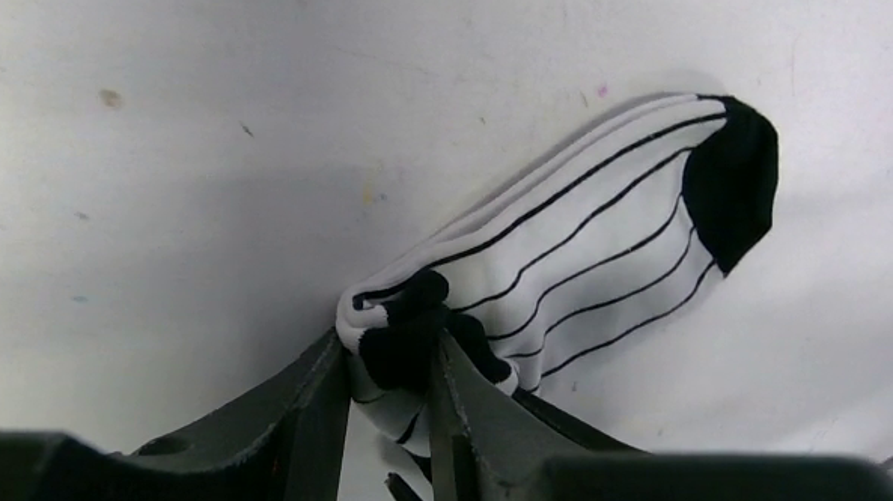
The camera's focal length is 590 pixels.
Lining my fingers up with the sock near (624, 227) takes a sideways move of 7.3 cm to the right.
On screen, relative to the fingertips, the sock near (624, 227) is higher.
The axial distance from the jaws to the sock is 4.7 cm.
